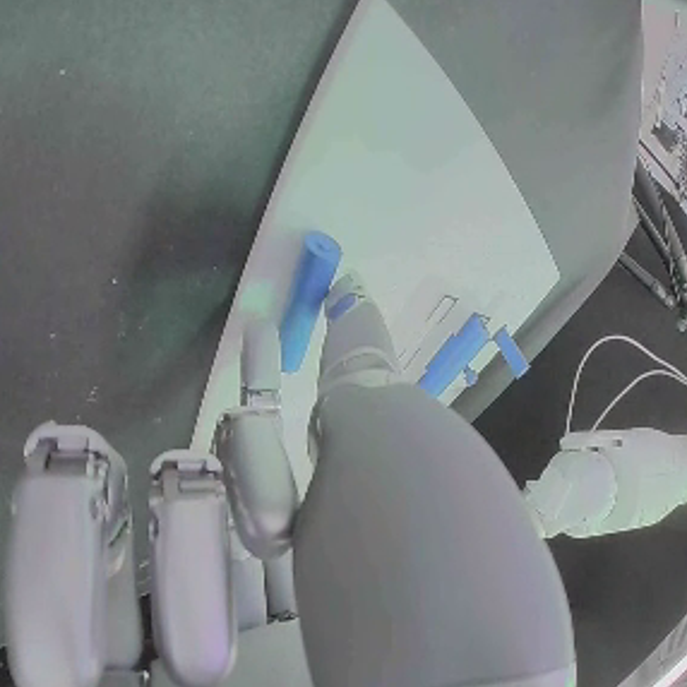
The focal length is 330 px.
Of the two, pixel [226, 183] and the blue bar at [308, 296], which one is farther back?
Comparing the blue bar at [308, 296] and pixel [226, 183], the more distant object is the blue bar at [308, 296].
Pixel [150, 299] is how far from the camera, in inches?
Relative to the camera, pixel [150, 299] sits at a depth of 3.9 in.
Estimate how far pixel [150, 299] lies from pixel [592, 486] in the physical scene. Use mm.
Pixel [150, 299] lies at a distance from pixel [592, 486] of about 466 mm.
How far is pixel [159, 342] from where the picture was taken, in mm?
In camera coordinates, pixel [159, 342] has a depth of 113 mm.
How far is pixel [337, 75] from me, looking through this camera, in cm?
From the viewpoint of this photo, pixel [337, 75] is 8.7 cm away.
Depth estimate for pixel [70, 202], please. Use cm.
From the viewpoint of this photo, pixel [70, 202] is 6.5 cm away.
